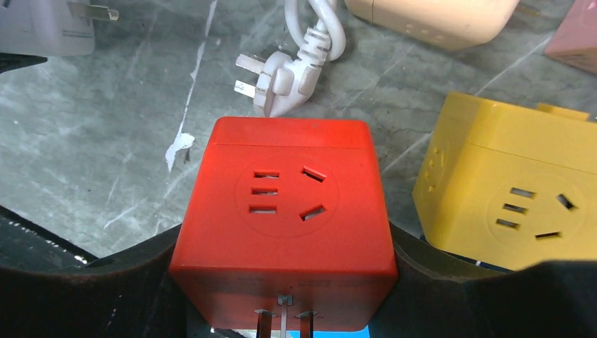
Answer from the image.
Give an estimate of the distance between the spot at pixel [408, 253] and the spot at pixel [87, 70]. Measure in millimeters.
approximately 220 millimeters
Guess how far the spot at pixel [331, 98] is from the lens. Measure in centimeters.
approximately 16.8 centimeters
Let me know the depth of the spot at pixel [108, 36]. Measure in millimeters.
approximately 185 millimeters
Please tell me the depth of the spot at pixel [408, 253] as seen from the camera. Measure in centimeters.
approximately 8.2 centimeters
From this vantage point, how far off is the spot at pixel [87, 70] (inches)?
approximately 7.7 inches
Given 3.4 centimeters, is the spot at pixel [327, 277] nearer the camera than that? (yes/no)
no
